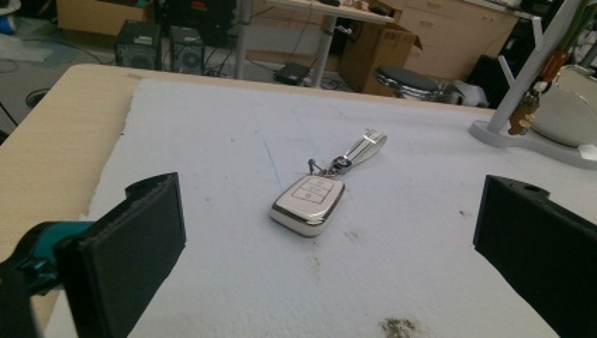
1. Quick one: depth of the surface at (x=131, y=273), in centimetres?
6.2 cm
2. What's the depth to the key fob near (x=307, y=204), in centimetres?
22.5 cm
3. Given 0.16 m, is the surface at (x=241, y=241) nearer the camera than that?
No
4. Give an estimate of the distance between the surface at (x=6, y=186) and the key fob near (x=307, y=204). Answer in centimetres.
22.3 cm
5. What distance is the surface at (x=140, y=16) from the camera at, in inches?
81.2 in
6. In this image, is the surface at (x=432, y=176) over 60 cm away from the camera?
No
